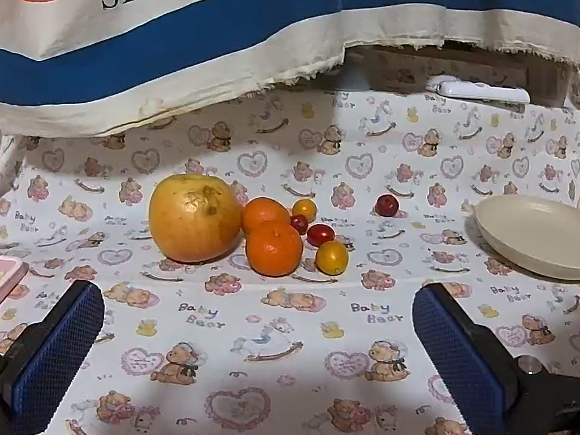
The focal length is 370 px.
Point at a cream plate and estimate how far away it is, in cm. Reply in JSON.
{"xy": [541, 235], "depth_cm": 32.7}
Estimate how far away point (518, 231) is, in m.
0.338
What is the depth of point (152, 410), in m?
0.169
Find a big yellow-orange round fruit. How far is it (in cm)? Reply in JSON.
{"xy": [192, 211], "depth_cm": 30.4}
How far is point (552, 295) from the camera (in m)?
0.235
